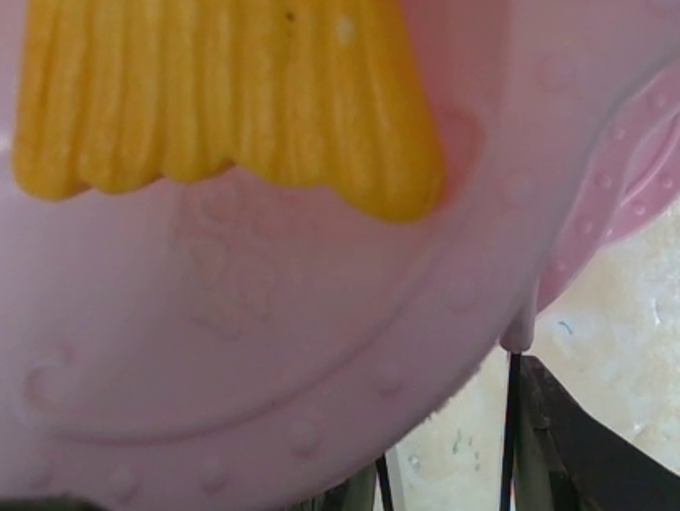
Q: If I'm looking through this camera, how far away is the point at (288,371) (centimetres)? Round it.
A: 7 cm
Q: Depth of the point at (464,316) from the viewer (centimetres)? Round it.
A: 7 cm
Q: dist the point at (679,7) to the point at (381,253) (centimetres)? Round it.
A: 4 cm
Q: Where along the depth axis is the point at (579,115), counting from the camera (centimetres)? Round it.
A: 7 cm
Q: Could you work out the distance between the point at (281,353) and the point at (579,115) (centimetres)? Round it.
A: 4 cm
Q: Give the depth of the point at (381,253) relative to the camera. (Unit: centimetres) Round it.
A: 7 cm
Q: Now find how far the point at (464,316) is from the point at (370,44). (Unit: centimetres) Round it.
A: 3 cm
